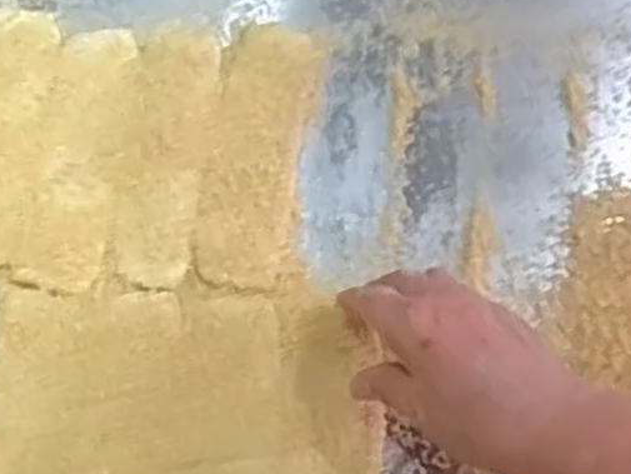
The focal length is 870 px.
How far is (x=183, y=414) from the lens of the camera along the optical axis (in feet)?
1.60

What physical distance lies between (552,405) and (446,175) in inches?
9.32

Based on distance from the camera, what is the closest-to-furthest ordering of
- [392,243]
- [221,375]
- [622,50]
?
[221,375] < [392,243] < [622,50]

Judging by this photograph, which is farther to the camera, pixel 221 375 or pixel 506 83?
pixel 506 83

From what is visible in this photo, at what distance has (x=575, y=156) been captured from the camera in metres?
0.57

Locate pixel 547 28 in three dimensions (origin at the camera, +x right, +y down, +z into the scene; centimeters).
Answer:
(16.1, -14.4, 61.0)

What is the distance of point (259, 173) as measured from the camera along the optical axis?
21.56 inches

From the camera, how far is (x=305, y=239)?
54.2 cm

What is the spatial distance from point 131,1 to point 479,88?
0.25 m

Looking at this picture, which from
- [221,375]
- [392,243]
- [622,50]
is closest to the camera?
[221,375]

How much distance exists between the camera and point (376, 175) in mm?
565

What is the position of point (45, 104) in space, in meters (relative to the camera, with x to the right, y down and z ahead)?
(-0.177, -0.087, 0.567)

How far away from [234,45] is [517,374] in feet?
1.06

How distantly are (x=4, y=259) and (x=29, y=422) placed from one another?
0.10 meters

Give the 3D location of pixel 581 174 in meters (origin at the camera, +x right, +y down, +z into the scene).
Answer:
(0.170, -0.040, 0.564)

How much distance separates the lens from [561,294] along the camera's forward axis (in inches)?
20.97

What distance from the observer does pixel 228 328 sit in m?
0.51

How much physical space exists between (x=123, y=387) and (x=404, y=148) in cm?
23.4

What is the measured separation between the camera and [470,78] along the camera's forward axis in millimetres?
594

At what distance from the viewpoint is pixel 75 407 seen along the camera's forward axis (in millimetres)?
490

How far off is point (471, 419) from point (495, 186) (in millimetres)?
224

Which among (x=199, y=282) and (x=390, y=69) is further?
(x=390, y=69)
